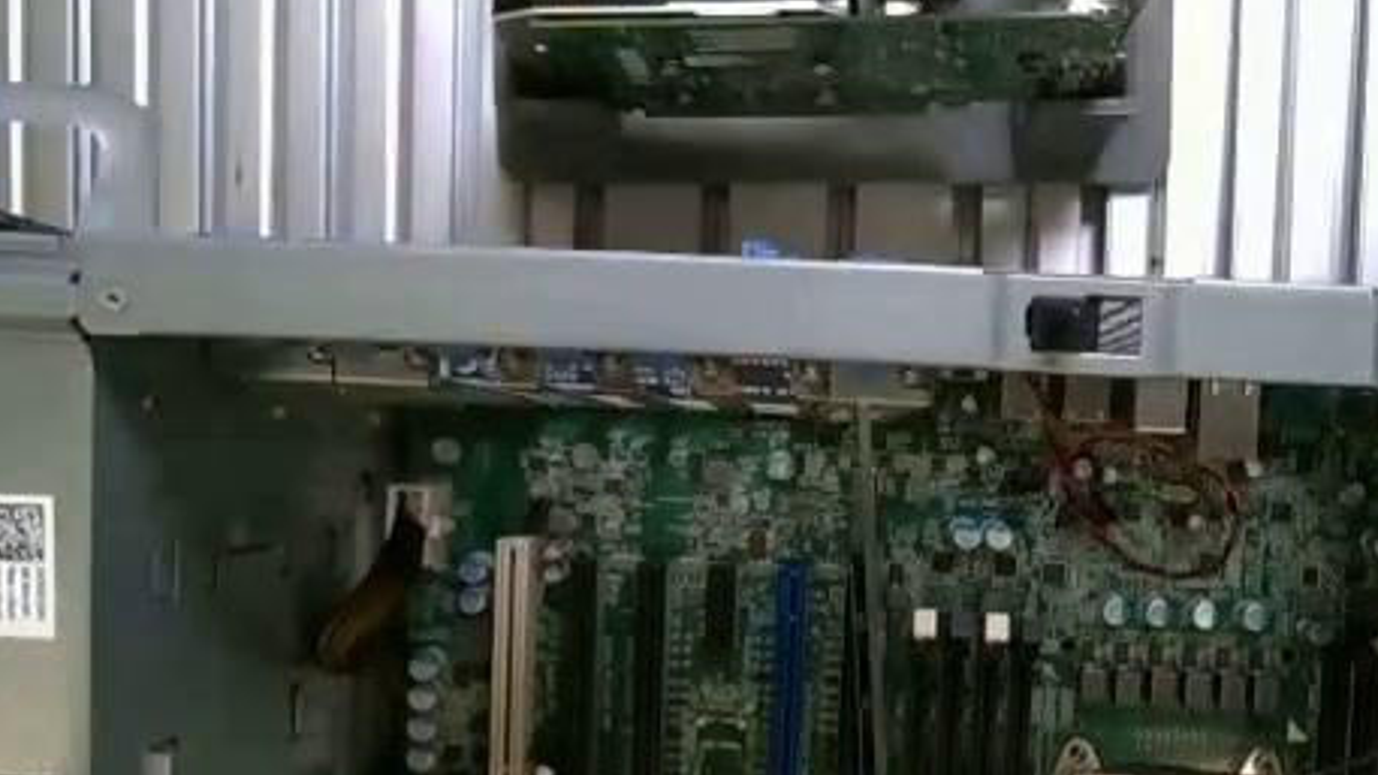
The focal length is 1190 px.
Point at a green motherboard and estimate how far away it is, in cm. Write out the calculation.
Position in the image: (646, 589)
Edges: (407, 699), (1321, 682)
Size in pixels = √((1321 - 407)² + (699 - 682)²) = 914 px
True size ≈ 27.4 cm
Distance from the camera = focal length · true size / size in pixels = 1190 · 27.4 / 914 = 35.7 cm
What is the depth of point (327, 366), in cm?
24.6
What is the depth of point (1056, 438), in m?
0.354
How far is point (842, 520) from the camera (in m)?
0.358
